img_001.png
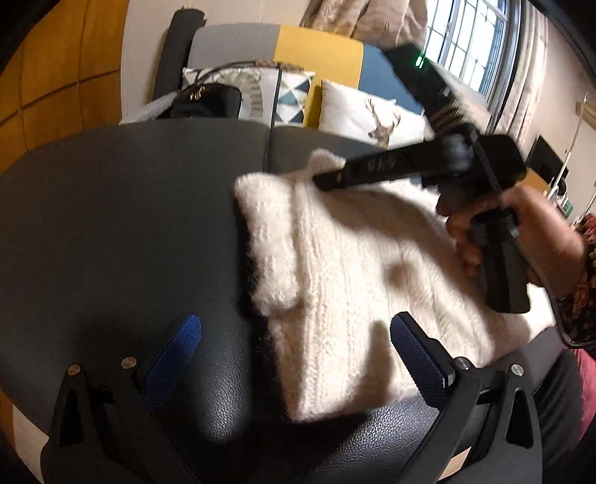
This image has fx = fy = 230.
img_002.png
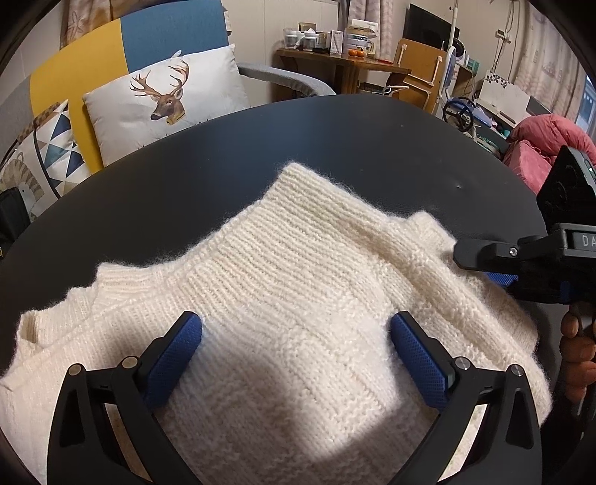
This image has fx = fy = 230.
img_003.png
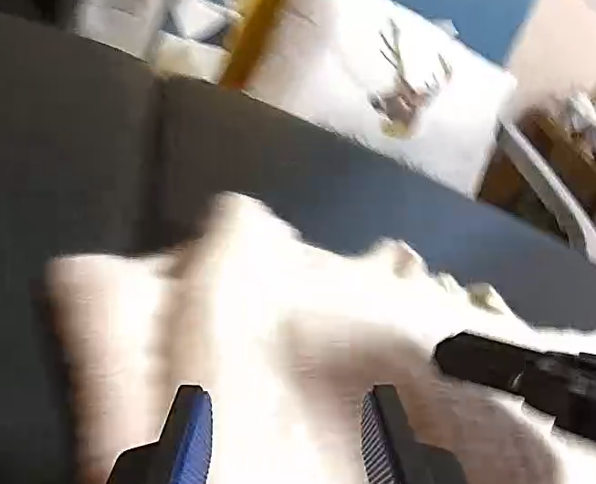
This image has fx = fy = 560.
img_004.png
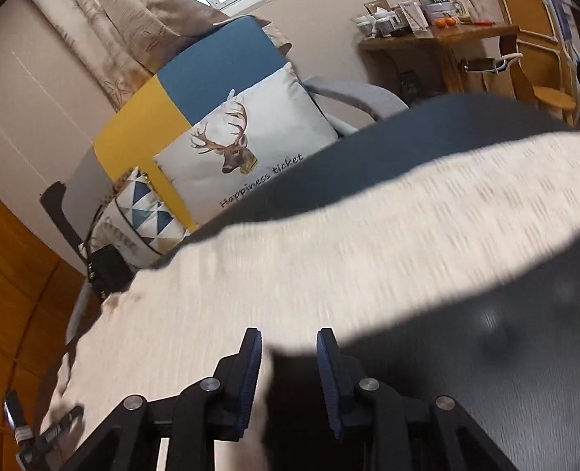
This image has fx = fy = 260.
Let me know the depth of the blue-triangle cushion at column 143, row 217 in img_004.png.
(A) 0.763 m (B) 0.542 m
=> (A)
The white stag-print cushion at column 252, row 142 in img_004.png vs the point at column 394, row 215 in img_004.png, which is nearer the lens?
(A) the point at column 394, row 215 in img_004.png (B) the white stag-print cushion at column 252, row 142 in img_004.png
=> (A)
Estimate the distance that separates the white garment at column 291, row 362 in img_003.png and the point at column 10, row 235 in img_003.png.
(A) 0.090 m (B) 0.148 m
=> (B)
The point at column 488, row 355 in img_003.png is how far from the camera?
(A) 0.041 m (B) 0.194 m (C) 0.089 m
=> (B)
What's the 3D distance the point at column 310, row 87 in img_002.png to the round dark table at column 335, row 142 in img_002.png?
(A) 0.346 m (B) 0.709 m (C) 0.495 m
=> (A)
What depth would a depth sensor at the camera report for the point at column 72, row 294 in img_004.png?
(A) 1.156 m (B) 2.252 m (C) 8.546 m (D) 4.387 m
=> (A)
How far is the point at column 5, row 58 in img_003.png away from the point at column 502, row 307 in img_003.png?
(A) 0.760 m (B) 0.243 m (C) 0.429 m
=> (C)
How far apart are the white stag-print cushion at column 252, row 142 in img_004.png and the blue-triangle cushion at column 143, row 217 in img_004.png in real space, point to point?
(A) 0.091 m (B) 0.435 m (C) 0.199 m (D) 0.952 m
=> (B)
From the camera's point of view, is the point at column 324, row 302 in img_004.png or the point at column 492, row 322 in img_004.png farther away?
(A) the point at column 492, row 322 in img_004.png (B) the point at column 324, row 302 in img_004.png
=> (B)
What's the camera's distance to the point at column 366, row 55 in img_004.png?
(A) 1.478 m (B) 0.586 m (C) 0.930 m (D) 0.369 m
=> (C)
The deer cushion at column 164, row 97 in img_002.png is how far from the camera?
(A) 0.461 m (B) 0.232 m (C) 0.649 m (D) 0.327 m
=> (A)
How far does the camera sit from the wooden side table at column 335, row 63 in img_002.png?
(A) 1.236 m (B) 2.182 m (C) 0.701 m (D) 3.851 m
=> (C)
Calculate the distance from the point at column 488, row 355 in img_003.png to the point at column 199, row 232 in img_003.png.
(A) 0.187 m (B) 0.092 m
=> (A)
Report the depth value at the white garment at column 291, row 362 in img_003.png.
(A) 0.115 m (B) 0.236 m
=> (B)
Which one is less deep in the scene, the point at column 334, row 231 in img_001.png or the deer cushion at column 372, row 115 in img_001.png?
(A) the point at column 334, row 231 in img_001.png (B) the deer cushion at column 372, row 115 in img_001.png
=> (A)
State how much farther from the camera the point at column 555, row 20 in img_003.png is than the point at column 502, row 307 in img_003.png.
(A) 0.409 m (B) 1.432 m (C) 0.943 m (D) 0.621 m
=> (C)
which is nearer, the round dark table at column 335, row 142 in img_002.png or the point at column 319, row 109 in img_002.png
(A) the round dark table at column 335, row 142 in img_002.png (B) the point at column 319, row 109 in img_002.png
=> (A)
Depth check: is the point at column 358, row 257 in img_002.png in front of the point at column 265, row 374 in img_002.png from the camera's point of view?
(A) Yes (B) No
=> (B)
